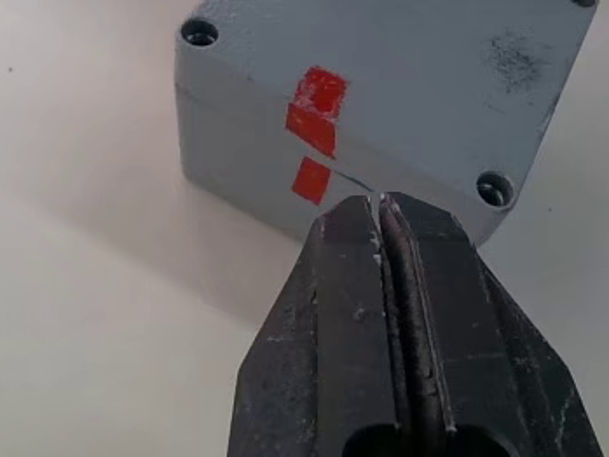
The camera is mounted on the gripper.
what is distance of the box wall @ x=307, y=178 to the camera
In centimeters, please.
15.6 centimeters
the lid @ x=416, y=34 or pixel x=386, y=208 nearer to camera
pixel x=386, y=208
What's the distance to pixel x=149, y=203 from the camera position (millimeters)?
181 millimeters
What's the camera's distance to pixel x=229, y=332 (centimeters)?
17.0 centimeters
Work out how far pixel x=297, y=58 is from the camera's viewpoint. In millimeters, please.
141 millimeters
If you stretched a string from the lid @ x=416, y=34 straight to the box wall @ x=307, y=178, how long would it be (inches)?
1.6 inches
